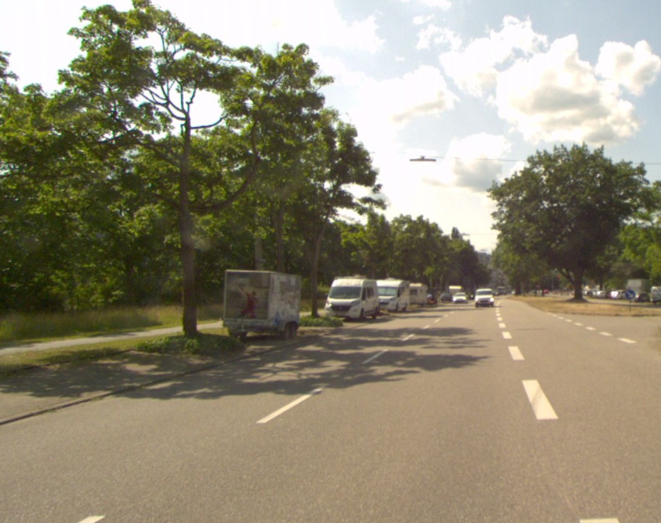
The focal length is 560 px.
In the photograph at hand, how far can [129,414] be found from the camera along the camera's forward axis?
31.4 ft

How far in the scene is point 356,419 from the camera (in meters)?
7.69

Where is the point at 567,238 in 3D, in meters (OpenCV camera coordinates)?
(23.36, -2.44, 51.46)

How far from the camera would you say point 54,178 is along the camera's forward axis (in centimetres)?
1634

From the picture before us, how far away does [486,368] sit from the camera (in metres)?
11.6

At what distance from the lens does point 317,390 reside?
34.6 ft

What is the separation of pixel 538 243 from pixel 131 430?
48.4 meters

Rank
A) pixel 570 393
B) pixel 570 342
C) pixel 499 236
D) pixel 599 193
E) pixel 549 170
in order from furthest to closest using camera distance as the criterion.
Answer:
pixel 499 236 > pixel 549 170 > pixel 599 193 > pixel 570 342 > pixel 570 393

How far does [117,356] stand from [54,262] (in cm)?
1655

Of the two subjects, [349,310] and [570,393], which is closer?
[570,393]

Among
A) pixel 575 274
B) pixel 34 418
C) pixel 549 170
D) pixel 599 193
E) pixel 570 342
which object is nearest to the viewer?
pixel 34 418

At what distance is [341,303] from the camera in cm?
3203

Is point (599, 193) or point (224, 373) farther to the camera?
point (599, 193)

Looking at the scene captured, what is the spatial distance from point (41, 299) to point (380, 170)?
60.2ft

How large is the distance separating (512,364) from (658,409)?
219 inches

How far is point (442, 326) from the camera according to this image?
2686 centimetres

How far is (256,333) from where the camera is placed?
19858mm

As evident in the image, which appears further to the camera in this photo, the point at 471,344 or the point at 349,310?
the point at 349,310

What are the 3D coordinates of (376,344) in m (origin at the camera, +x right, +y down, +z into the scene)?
(1.72, 2.77, 18.84)

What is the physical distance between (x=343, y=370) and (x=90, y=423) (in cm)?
539

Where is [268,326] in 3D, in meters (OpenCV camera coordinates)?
(-1.74, 2.20, 19.81)

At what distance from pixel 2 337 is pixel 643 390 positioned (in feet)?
65.0

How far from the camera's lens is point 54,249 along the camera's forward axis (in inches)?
1213
